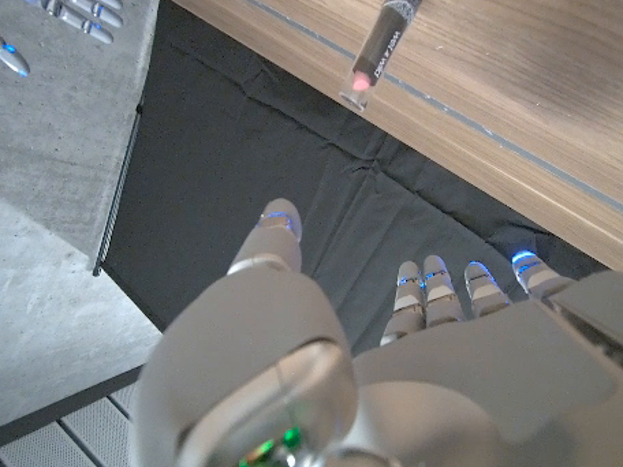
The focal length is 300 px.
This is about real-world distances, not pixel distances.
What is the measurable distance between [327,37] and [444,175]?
0.386m

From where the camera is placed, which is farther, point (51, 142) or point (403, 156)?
point (51, 142)

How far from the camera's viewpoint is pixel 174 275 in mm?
1043

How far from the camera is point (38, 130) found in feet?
3.008

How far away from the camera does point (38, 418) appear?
136.4 cm

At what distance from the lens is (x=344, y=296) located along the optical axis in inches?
29.98

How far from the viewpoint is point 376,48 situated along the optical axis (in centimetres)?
17.9

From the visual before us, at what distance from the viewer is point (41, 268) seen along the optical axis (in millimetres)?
1109

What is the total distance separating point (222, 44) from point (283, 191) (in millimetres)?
388

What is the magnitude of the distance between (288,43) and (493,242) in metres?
0.515

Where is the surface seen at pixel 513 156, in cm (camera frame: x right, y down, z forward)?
(22.3, -7.9, 30.5)

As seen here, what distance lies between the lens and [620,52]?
125 millimetres

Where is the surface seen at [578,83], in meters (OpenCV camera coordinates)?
(0.158, -0.082, 0.158)

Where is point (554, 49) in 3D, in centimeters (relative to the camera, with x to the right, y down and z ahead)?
(13.5, -9.4, 15.1)

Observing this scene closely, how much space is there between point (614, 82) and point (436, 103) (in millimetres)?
186

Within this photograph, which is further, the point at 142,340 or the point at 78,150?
the point at 142,340

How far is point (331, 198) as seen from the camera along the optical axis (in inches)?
29.64

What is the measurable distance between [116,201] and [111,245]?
15.0 centimetres

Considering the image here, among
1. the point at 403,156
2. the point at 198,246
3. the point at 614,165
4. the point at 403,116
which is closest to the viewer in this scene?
the point at 614,165

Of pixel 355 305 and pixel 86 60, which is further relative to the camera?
pixel 86 60

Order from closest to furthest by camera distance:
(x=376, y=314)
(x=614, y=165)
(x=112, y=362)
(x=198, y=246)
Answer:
(x=614, y=165)
(x=376, y=314)
(x=198, y=246)
(x=112, y=362)

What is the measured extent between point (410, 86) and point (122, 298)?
147.0 centimetres

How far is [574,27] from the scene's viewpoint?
13.2 centimetres
